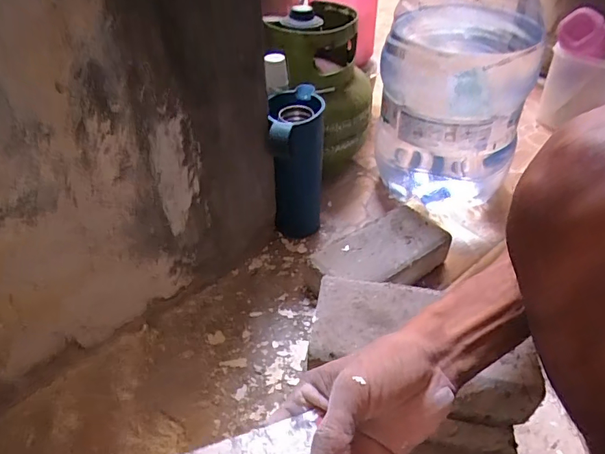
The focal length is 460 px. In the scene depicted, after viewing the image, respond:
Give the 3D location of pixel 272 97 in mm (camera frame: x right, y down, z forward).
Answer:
(-47, -198, 710)

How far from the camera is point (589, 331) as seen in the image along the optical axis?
247mm

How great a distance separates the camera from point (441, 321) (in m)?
0.322

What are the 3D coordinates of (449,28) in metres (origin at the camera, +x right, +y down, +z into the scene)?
(0.246, -0.331, 0.775)

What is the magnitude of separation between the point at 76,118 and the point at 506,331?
43.3cm

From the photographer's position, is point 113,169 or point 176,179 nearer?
point 113,169

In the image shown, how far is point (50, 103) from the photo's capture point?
0.438 meters

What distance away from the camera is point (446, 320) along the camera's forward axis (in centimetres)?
32.5

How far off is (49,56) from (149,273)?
308mm

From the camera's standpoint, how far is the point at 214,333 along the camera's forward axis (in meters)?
0.655

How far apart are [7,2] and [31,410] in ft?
1.500

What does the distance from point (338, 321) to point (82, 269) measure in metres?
0.321

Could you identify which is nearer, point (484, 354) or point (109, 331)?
point (484, 354)

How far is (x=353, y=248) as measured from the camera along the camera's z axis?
2.282 ft

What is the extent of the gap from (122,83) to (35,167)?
0.391 ft

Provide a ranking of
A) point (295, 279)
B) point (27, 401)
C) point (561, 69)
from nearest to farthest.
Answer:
point (27, 401) → point (295, 279) → point (561, 69)

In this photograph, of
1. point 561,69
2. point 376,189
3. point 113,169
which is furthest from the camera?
point 561,69

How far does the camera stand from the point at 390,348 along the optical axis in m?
0.299

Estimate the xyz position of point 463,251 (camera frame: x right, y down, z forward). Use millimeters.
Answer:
(264, 41, 759)

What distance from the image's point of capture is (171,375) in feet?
2.005

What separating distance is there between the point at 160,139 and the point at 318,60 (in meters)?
0.359

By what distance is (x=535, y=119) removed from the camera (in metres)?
1.044
